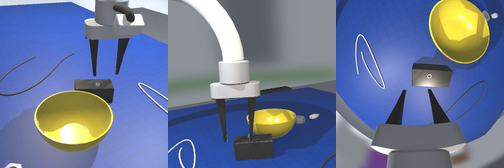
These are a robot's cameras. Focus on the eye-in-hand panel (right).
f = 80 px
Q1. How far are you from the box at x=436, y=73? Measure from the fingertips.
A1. 62 millimetres.

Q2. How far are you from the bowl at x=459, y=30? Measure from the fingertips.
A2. 195 millimetres.

